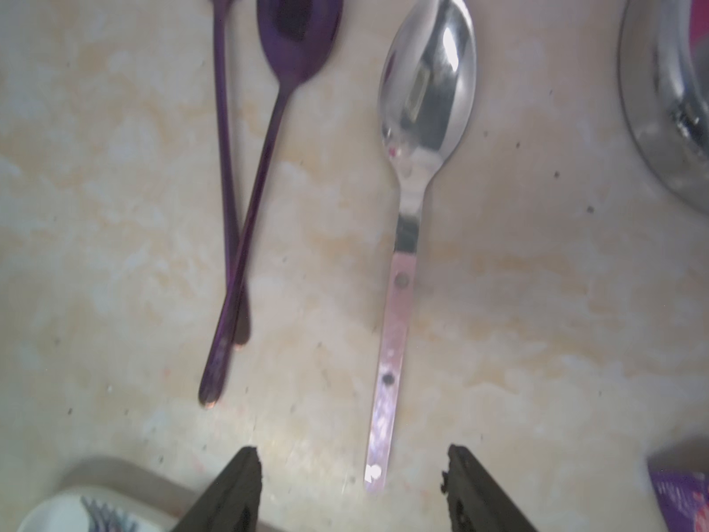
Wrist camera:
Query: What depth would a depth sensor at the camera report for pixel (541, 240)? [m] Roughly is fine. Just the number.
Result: 0.14
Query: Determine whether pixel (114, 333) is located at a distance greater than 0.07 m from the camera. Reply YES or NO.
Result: YES
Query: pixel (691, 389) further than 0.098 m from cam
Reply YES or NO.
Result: YES
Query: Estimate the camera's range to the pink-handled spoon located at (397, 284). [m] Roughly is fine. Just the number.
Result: 0.15
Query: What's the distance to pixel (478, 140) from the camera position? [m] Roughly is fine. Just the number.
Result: 0.14
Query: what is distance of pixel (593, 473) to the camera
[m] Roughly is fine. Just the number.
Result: 0.15
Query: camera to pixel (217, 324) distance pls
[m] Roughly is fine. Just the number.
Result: 0.15
